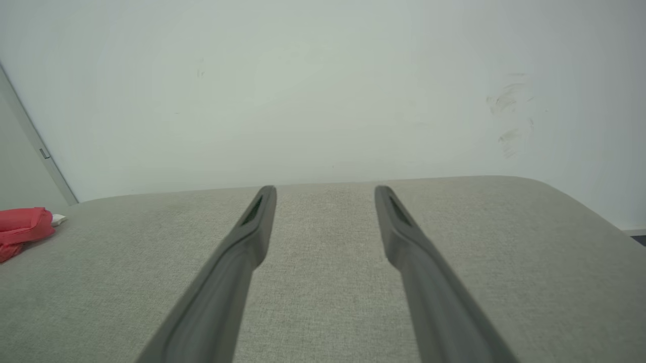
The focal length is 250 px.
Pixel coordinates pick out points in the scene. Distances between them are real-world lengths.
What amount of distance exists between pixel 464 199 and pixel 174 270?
0.428m

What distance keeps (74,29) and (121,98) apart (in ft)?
0.671

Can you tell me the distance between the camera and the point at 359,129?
63.0cm

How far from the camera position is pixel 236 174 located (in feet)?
2.389

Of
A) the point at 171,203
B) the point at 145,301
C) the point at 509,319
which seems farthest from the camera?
the point at 171,203

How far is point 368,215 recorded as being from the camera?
0.368 meters

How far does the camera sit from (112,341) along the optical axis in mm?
228

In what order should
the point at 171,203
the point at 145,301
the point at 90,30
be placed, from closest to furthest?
the point at 145,301 → the point at 171,203 → the point at 90,30

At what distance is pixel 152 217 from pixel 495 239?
0.544m

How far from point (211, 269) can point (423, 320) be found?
59mm

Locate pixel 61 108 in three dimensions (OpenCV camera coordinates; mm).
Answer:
(-803, -215, 715)

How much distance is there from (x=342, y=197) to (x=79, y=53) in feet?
2.700

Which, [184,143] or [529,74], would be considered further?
[184,143]

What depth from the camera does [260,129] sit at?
2.176ft

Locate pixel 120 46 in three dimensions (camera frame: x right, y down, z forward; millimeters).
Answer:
(-527, -345, 620)

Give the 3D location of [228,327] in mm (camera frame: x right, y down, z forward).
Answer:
(-24, 39, 62)

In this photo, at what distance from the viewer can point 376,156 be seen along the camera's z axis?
65.4 centimetres

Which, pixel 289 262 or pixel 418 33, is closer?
pixel 289 262

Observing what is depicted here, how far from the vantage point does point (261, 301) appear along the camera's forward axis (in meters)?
0.251

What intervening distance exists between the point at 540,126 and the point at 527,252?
0.461 m

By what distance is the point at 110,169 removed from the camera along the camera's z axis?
786 millimetres

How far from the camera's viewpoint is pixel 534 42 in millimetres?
505
